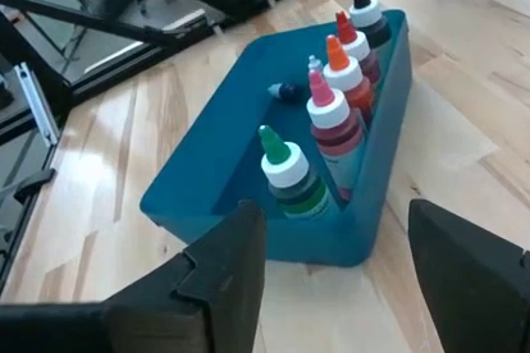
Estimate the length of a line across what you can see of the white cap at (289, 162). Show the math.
Actual size: about 2.6 cm
Endpoints: (267, 177), (303, 154)
Size in pixels = sqrt((303 - 267)^2 + (177 - 154)^2) = 43 px
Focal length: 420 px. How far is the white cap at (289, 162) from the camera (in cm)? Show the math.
Distance = focal length * actual size / size in pixels = 420 * 2.6 / 43 = 25.4 cm
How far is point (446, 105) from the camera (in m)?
0.384
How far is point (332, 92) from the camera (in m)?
0.276
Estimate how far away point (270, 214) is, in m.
0.369
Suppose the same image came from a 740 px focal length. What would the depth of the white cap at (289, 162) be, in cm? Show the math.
Distance = focal length * actual size / size in pixels = 740 * 2.6 / 43 = 44.7 cm
